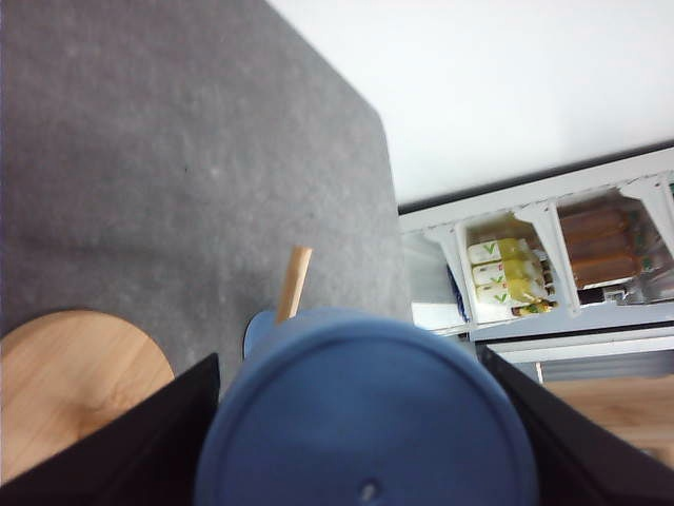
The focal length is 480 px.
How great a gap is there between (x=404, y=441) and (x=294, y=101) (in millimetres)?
630

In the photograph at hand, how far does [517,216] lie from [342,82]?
38.54 inches

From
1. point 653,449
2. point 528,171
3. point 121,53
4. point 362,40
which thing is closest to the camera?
point 653,449

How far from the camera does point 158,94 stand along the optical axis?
1.393ft

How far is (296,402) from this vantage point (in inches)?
3.20

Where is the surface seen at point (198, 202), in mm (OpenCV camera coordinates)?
(-141, -46, 444)

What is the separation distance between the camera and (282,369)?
8.1 centimetres

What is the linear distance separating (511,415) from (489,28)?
83.2 cm

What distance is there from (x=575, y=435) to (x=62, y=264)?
0.324 meters

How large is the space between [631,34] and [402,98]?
420 millimetres

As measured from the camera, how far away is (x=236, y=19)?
0.566 metres

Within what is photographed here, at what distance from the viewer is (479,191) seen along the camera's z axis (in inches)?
65.80

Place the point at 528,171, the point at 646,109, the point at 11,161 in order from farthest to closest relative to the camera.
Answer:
the point at 528,171, the point at 646,109, the point at 11,161

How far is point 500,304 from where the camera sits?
1700mm

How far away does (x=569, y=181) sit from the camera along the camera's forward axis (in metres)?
1.538

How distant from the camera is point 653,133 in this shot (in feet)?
4.421

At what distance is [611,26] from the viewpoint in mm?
827

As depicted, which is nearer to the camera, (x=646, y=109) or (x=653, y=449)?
(x=653, y=449)

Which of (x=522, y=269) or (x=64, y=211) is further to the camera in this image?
(x=522, y=269)

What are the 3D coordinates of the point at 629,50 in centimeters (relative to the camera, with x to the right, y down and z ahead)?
(52.7, -38.3, 90.9)

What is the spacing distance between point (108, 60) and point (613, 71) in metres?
0.966

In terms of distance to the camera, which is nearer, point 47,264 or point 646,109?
point 47,264

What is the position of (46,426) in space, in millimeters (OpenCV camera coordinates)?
(-173, 99, 273)
